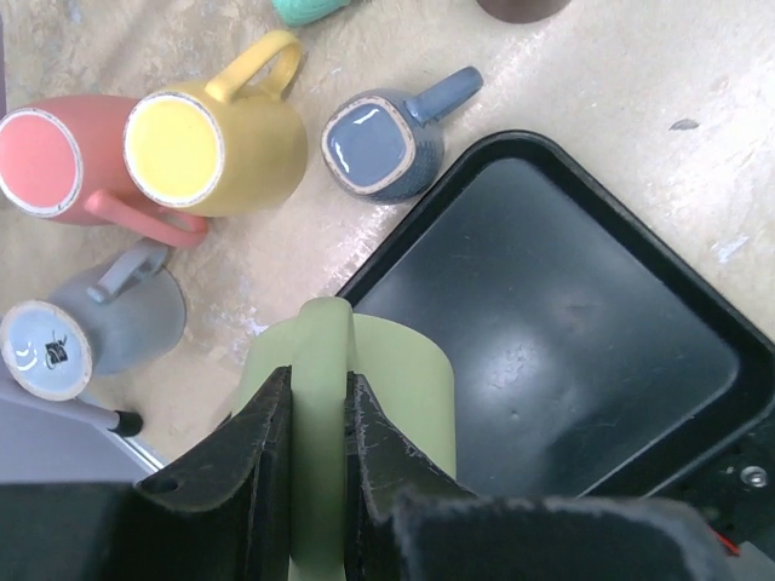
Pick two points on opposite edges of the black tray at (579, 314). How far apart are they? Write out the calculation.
True span ≈ 24.8 cm
Edges: (406, 218), (682, 471)
Span in the image = √((682 - 406)² + (471 - 218)²) = 374 px
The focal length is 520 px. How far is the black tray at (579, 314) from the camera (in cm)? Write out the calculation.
Depth = focal length × true span / span in the image = 520 × 24.8 / 374 = 34.5 cm
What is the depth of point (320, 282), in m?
0.369
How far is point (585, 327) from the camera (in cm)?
33.7
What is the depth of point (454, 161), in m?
0.310
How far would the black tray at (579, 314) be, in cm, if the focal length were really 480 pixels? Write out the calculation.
Depth = focal length × true span / span in the image = 480 × 24.8 / 374 = 31.8 cm
